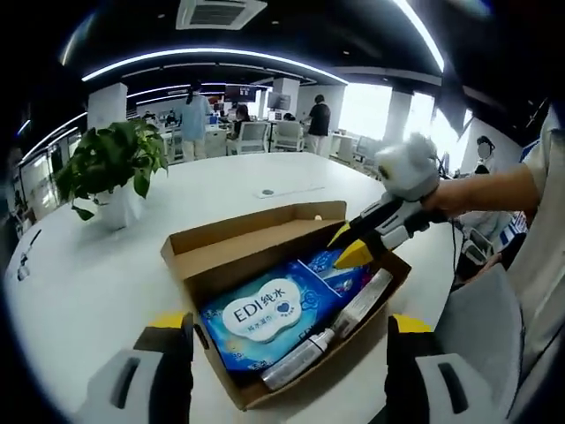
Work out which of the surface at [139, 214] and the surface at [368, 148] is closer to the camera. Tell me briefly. I'd say the surface at [139, 214].
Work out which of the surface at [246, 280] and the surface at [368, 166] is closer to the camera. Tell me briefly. I'd say the surface at [246, 280].
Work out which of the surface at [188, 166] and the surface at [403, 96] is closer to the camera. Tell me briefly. I'd say the surface at [188, 166].
